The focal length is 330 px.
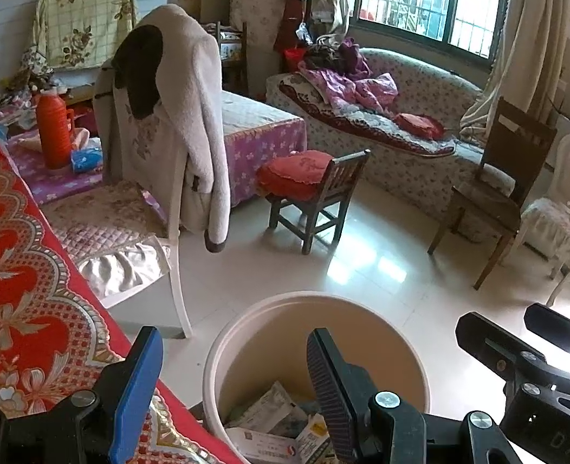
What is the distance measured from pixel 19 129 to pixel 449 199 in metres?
2.924

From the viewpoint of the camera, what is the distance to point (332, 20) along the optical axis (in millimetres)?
2780

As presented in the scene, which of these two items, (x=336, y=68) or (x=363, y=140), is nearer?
(x=363, y=140)

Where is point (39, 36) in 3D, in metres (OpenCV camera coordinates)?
(-1.723, -1.524, 1.650)

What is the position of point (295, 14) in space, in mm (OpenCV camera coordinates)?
(184, -2115, 2761)

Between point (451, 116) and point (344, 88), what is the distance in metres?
0.883

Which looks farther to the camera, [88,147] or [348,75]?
[348,75]

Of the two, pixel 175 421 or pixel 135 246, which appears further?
pixel 135 246

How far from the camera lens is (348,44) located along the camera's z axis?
7.868ft

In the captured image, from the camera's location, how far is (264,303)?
405 mm

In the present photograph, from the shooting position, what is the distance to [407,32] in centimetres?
266.2

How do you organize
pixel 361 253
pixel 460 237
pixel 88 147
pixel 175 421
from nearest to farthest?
pixel 175 421
pixel 88 147
pixel 361 253
pixel 460 237

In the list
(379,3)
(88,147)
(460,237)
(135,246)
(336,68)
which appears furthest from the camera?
(379,3)

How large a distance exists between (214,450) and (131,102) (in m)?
0.688

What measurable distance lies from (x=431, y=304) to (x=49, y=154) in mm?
1783

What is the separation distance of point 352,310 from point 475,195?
149.0cm

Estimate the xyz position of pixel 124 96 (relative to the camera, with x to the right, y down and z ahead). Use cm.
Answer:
(-44.9, -40.4, 83.4)

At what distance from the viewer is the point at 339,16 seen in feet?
9.075

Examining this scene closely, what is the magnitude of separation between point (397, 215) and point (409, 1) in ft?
7.678

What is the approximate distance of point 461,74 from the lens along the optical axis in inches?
94.75

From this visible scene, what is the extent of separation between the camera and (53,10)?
1650 mm

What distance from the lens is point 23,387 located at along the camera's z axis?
20.7 centimetres

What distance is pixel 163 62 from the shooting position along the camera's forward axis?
2.022 feet
